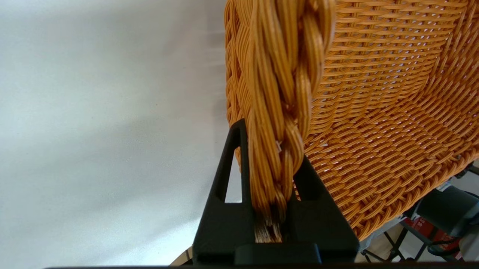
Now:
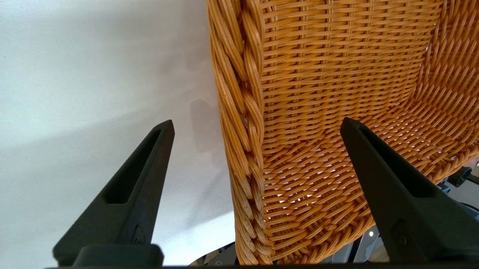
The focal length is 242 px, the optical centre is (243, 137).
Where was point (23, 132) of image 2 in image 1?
[11, 110]
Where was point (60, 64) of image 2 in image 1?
[46, 37]
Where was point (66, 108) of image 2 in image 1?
[56, 85]
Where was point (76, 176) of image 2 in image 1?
[68, 157]
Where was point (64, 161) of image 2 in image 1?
[56, 141]
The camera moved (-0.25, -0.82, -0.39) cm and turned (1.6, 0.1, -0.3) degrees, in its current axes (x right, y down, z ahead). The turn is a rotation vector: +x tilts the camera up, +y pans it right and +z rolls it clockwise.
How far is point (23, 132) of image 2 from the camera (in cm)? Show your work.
In image 1: (11, 110)
Lens distortion: small
Corrected for the turn = (11, 110) rotated by (-1.6, -0.1, 0.3) degrees = (11, 116)
Disparity in y = 116 − 132 = -16 px
Pixels from centre = 116 − 137 = -21 px
Depth = (focal length × move down − pixels from centre × move ahead) / disparity = (242 × (-0.82) − (-21) × (-0.39)) / (-16) = (-198.44 − 8.19) / (-16) = -206.63 / (-16) = 12.9 cm
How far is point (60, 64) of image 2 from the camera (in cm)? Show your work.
In image 1: (46, 37)
Lens distortion: small
Corrected for the turn = (46, 37) rotated by (-1.6, -0.1, 0.3) degrees = (48, 44)
Disparity in y = 44 − 64 = -20 px
Pixels from centre = 44 − 137 = -93 px
Depth = (focal length × move down − pixels from centre × move ahead) / disparity = (242 × (-0.82) − (-93) × (-0.39)) / (-20) = (-198.44 − 36.27) / (-20) = -234.71 / (-20) = 11.7 cm
